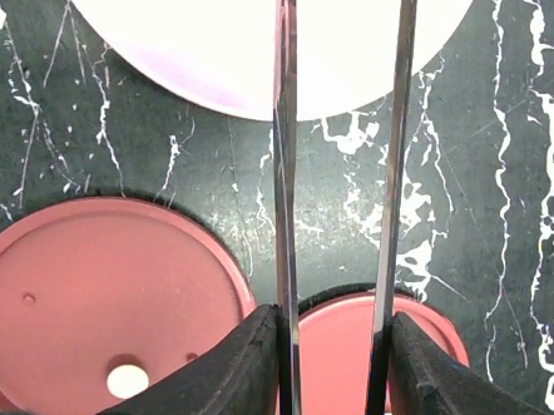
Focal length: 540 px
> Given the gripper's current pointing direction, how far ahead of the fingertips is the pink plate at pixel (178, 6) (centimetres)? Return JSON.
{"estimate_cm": 15.6}
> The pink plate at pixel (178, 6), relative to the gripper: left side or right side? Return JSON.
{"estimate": "left"}
